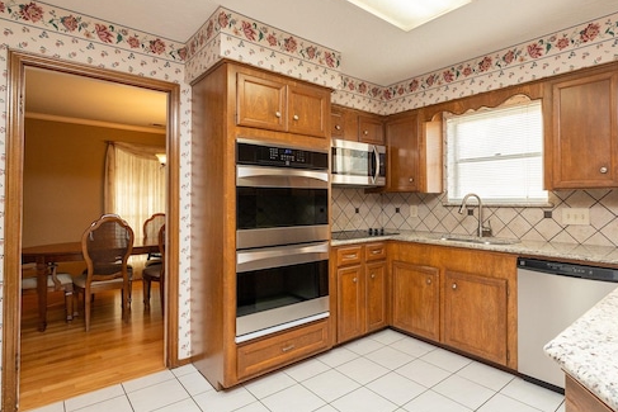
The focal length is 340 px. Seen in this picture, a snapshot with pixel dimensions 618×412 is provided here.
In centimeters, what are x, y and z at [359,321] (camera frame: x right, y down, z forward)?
(45, 100, 298)

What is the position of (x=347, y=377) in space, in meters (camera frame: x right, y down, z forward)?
(0.27, 1.19, 2.41)

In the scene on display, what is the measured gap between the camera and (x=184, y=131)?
2653 mm

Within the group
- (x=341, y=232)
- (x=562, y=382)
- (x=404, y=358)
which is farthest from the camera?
(x=341, y=232)

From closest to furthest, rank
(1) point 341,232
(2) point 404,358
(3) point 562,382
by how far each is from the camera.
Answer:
(3) point 562,382
(2) point 404,358
(1) point 341,232

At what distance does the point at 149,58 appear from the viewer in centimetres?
252

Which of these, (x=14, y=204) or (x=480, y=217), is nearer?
(x=14, y=204)

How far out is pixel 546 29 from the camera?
7.49 ft

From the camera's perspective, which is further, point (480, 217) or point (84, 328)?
point (84, 328)

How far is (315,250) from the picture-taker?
8.57 ft

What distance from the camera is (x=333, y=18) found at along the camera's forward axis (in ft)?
7.29

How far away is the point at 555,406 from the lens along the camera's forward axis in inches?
78.4

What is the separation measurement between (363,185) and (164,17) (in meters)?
2.15

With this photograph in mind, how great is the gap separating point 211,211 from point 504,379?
2.32 meters

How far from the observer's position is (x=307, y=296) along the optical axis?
2.61 meters

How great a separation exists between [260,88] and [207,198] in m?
0.85

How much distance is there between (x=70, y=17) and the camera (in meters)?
2.23

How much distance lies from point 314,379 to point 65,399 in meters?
1.56

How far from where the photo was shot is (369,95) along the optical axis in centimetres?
352

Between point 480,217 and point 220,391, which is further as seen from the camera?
point 480,217

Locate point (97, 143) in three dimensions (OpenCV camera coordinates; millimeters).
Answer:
(-3352, -998, 5578)

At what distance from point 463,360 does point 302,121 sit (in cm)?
220

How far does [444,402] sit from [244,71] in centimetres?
244
